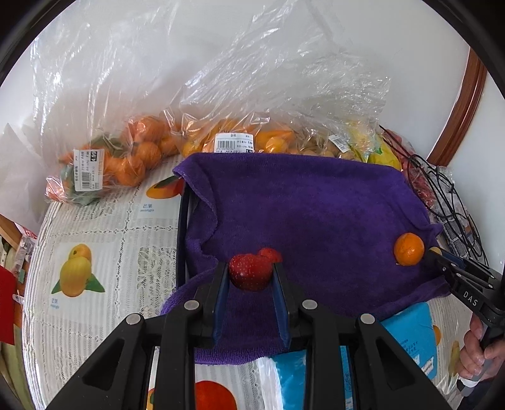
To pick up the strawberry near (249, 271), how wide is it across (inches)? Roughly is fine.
1 inch.

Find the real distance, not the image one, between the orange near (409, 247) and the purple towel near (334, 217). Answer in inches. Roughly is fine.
4 inches.

